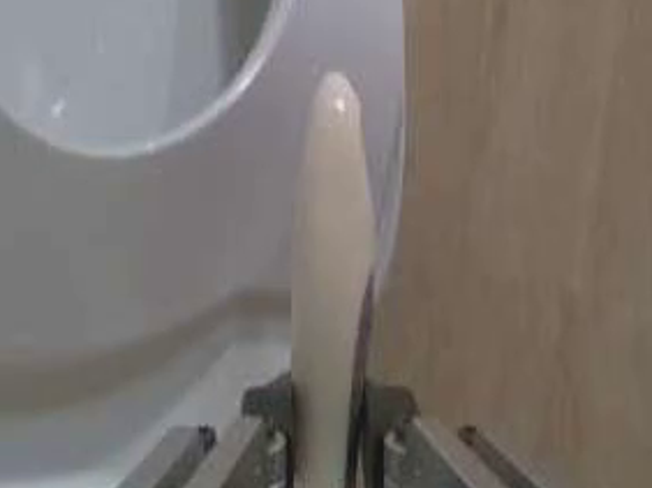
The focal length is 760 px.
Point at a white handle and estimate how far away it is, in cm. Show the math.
Location: (329, 281)
Endpoints: (292, 284), (373, 284)
Apparent size = 373 - 292 = 81 px
Real size ~ 2.1 cm
Depth = focal length * real size / apparent size = 760 * 2.1 / 81 = 19.7 cm
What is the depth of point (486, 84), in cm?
74.5
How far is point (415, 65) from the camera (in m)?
0.807
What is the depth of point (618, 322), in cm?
63.4
